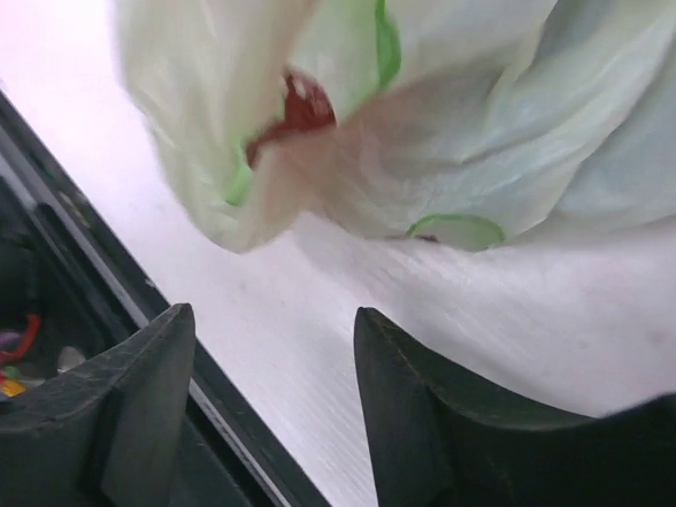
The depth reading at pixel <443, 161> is 13 centimetres.
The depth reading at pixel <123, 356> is 10 centimetres.
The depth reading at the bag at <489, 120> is 12 centimetres.
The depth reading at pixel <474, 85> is 12 centimetres.
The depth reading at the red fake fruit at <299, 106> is 11 centimetres.
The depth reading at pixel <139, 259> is 28 centimetres.
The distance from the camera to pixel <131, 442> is 8 centimetres.
